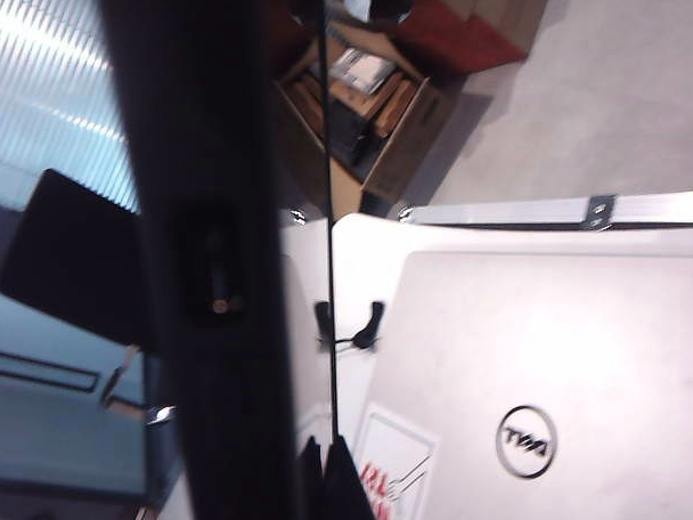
> Report the point-to-point distance between the spot at (16, 350) and the spot at (617, 472).
1: 11.3 ft
2: 31.6 ft
3: 18.9 ft
4: 53.0 ft
1
> Less than 4 ft between the lens and the spot at (16, 350)?
1: Yes
2: No
2
> Judging from the image, how far is the spot at (441, 92) from the spot at (382, 184)?
1: 4.6 ft
2: 1.1 ft
3: 2.3 ft
4: 9.3 ft
2
> Checking: how far is the spot at (441, 92) from my camera right now?
1: 1.3 ft
2: 2.7 ft
3: 5.5 ft
4: 11.1 ft
3
> closer one? the spot at (617, 472) / the spot at (408, 63)
1: the spot at (408, 63)
2: the spot at (617, 472)
2
> Using depth, how far is the spot at (26, 94) from the spot at (408, 63)?
1: 8.6 ft
2: 4.4 ft
2
